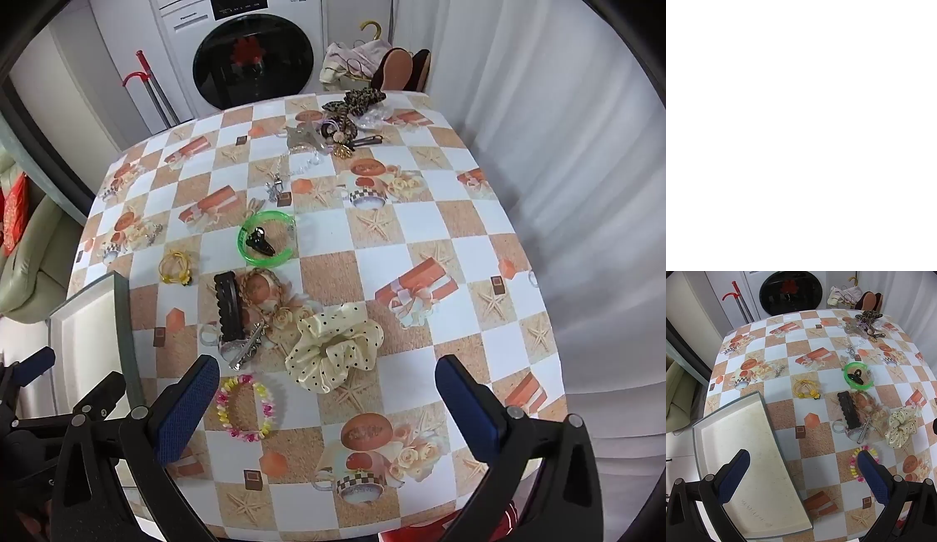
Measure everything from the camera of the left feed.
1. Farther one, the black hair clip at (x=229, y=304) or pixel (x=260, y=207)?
pixel (x=260, y=207)
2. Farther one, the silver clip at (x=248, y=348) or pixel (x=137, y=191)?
pixel (x=137, y=191)
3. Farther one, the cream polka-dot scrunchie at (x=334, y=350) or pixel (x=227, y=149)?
pixel (x=227, y=149)
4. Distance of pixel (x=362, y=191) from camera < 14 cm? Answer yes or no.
no
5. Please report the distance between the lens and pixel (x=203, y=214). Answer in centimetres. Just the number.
33.5
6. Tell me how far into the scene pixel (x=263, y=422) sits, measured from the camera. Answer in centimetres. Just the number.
23.6
